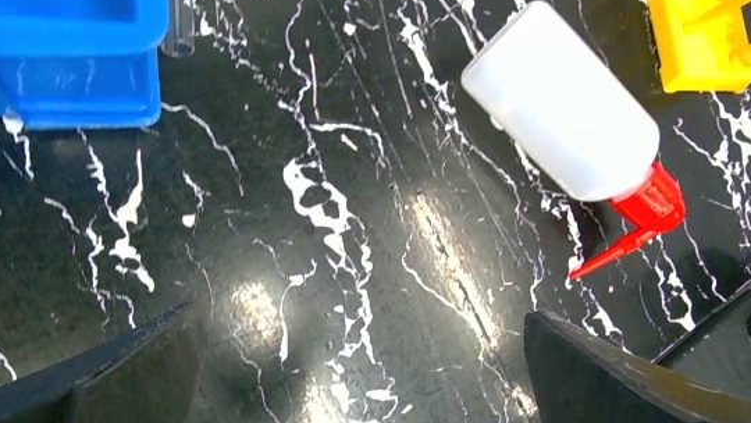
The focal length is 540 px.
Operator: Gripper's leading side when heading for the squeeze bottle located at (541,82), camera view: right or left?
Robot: Right.
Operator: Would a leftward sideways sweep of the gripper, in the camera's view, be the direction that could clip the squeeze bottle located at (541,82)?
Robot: No.
